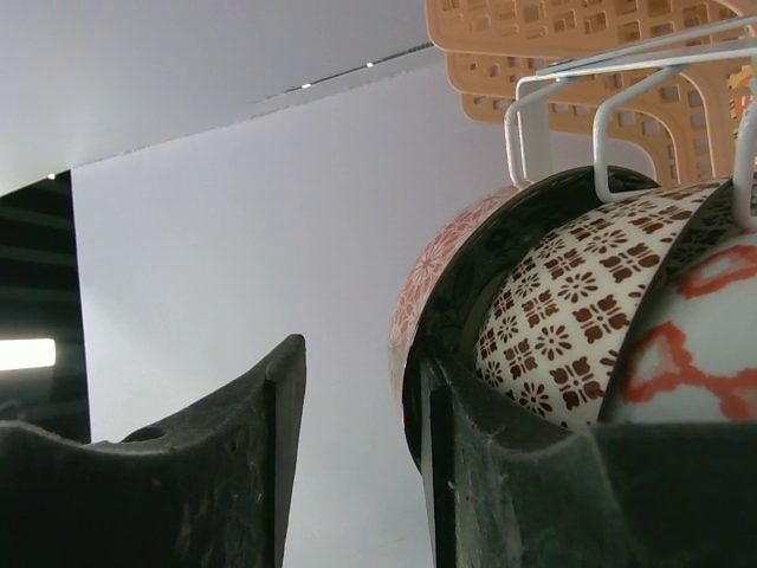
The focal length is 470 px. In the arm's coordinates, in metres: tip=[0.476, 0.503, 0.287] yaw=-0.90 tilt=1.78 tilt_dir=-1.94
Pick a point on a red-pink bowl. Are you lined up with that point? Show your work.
Red-pink bowl: pixel (440, 276)
Going straight down, the gripper lands at: (399, 342)
Offset right in the image ~ -0.011 m, after correcting for the viewing angle (in raw pixels, the point is right of the landing spot)
Offset up in the image ~ -0.018 m, after correcting for the viewing angle (in raw pixels, the point is above the landing spot)
Image right, in the arm's axes = (cos(yaw), sin(yaw)) = (cos(-0.90), sin(-0.90)) = (0.622, -0.783)
Image up, in the arm's axes = (-sin(yaw), cos(yaw)) = (0.783, 0.622)
Move = offset right * image right + offset up * image up = -0.011 * (0.622, -0.783) + (-0.018) * (0.783, 0.622) = (-0.021, -0.003) m
Goal = tip + move = (0.476, 0.503) + (-0.021, -0.003) = (0.455, 0.500) m
Distance to move = sqrt((-0.021)**2 + (-0.003)**2) = 0.021 m
Lined up (within 0.02 m)? 0.021 >= 0.02, so no
